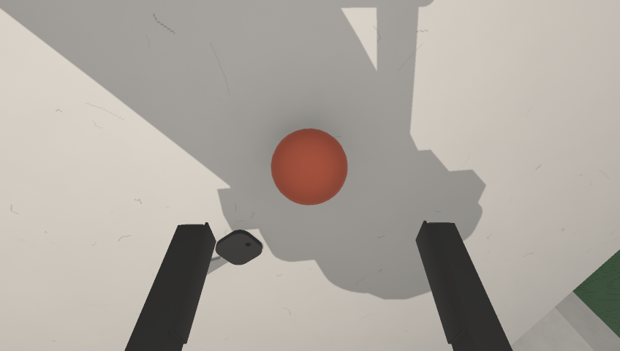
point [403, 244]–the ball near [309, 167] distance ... 13.4 centimetres
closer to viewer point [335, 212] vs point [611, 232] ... point [335, 212]
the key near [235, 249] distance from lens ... 19.5 centimetres
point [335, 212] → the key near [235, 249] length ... 7.4 centimetres
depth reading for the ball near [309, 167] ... 12.5 centimetres
